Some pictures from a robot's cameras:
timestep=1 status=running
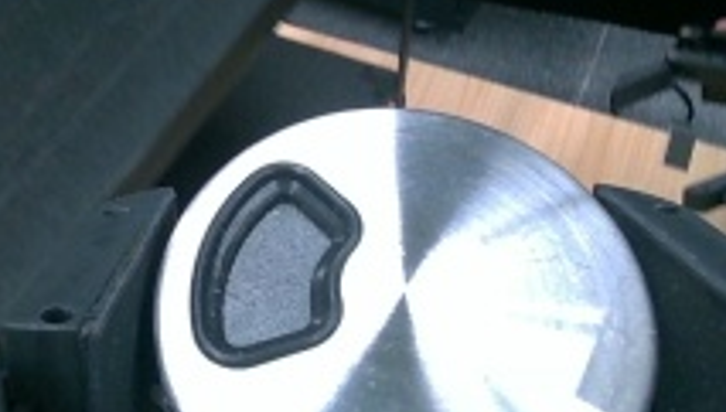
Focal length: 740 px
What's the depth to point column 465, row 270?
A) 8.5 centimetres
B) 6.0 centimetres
A
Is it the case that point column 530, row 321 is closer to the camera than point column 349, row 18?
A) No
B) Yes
B
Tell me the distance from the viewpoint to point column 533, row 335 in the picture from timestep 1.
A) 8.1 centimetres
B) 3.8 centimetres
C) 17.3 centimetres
A
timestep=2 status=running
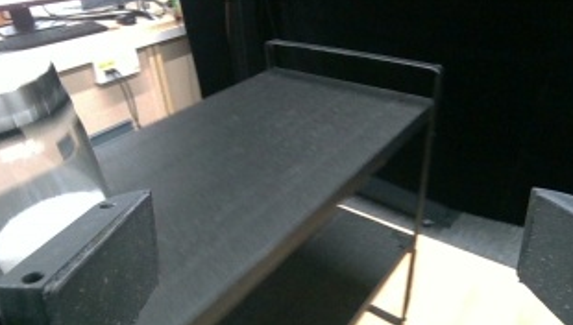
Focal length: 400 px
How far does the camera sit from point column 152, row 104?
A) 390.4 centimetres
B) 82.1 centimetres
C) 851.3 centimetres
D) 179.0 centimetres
D
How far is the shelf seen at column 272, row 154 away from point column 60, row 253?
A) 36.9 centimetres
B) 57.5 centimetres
A
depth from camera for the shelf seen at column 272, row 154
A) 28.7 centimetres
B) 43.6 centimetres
B
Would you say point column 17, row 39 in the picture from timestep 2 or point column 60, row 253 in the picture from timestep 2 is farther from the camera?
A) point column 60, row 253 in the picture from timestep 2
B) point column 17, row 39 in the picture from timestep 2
B
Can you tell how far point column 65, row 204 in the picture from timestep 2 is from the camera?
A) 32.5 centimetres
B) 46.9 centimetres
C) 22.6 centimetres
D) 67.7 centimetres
C
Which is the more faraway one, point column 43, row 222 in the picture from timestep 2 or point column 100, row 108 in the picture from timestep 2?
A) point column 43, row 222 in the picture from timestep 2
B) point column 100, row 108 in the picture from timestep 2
B
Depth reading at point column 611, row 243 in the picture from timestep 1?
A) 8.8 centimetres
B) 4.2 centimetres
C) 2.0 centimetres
A
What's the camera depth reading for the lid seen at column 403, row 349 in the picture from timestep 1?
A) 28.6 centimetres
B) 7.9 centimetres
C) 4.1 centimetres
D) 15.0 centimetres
B
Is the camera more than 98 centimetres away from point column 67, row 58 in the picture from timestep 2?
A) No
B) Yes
B
